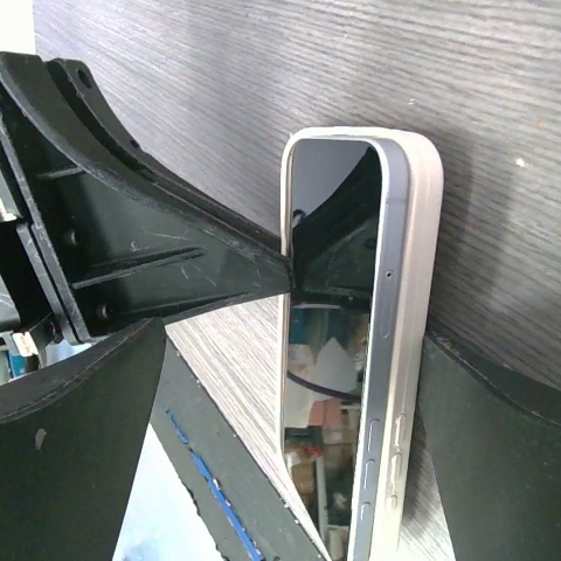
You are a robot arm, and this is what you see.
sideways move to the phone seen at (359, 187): right: 0.9 inches
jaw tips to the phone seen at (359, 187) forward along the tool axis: 0.9 inches
